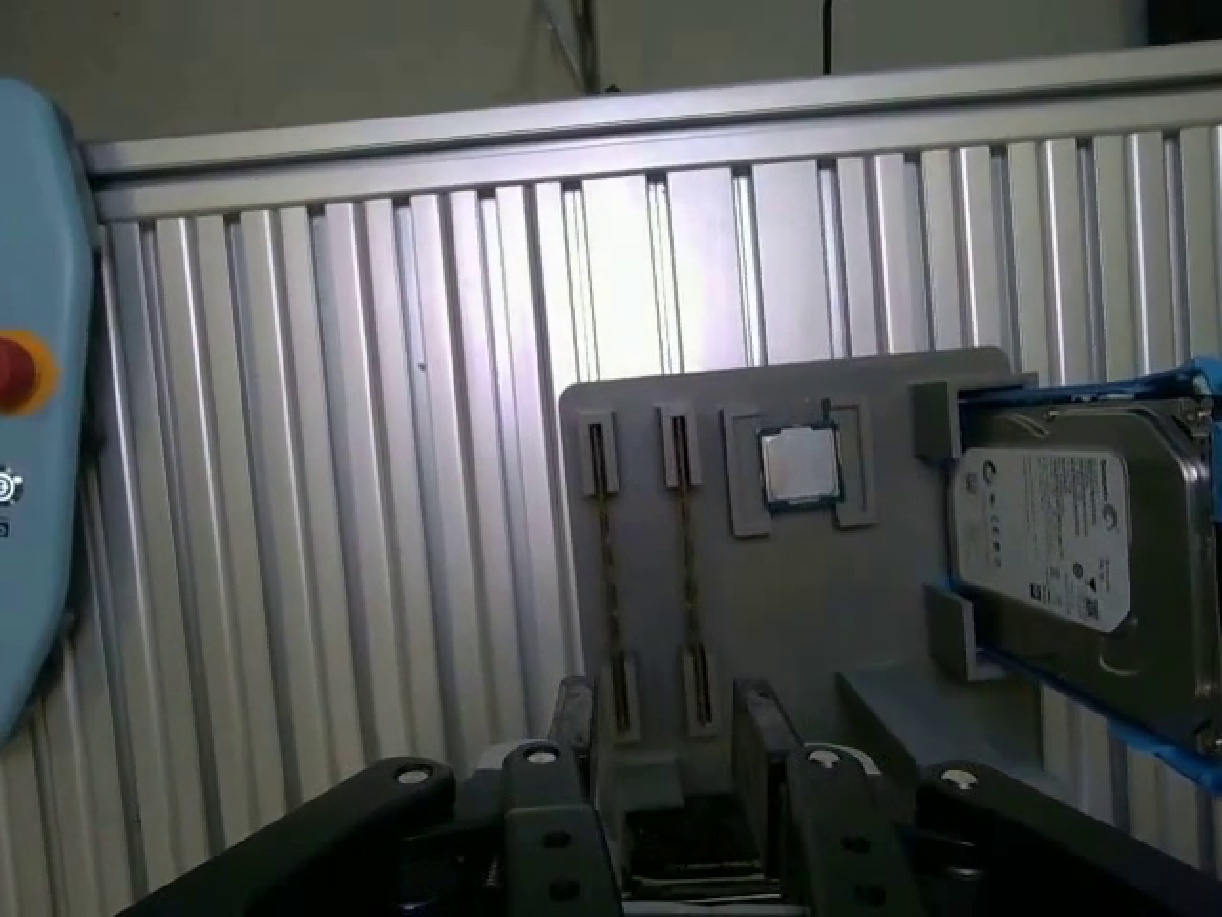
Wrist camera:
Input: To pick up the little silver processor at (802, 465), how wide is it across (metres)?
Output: roughly 0.035 metres
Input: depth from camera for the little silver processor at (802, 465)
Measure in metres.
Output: It's roughly 0.332 metres from the lens.
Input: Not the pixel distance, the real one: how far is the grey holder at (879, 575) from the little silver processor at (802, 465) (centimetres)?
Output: Just about 6.5 centimetres.
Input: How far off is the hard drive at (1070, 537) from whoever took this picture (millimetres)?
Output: 252 millimetres, roughly.
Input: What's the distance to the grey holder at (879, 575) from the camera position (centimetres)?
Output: I'd estimate 34.5 centimetres.
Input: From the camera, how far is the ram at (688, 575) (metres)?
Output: 0.343 metres, roughly.
